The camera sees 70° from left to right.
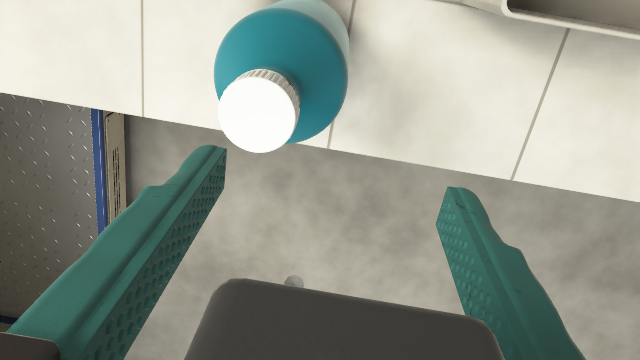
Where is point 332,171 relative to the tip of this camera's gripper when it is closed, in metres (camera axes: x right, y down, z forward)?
(0.026, -0.023, 0.945)

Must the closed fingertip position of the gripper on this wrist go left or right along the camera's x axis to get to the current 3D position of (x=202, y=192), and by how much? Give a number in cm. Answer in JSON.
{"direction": "left", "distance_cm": 4.1}

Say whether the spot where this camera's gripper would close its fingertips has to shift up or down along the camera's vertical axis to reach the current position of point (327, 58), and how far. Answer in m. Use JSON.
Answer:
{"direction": "up", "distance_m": 0.085}

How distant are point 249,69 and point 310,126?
0.06m

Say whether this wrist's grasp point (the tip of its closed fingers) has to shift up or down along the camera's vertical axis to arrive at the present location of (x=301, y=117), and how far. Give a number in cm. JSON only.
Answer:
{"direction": "up", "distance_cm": 4.5}

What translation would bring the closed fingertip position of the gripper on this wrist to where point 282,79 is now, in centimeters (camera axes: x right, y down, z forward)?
(-2.6, -5.9, 8.6)

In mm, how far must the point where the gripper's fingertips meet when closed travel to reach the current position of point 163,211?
68

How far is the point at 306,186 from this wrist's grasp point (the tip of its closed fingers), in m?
0.97

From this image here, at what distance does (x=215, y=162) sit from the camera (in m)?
0.15

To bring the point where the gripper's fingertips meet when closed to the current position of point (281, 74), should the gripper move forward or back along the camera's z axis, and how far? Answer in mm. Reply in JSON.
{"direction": "forward", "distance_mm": 106}

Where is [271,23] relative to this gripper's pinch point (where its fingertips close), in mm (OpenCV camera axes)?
(-37, -107, 134)

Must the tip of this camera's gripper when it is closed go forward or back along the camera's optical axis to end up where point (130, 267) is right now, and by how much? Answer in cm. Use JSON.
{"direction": "back", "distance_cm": 7.1}

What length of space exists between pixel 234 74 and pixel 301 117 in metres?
0.05

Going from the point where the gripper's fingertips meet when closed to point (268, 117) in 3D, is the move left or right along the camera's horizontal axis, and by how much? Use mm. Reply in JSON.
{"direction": "left", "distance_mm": 34}

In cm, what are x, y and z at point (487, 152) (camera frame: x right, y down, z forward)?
(19.3, -3.2, 52.3)

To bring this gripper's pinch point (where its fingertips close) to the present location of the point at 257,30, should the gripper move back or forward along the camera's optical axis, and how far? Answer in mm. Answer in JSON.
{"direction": "forward", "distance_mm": 133}

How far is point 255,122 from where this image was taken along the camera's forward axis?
252 millimetres

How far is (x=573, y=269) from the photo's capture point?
1187 millimetres

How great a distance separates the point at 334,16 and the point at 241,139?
0.21 m

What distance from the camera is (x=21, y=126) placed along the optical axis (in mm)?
941
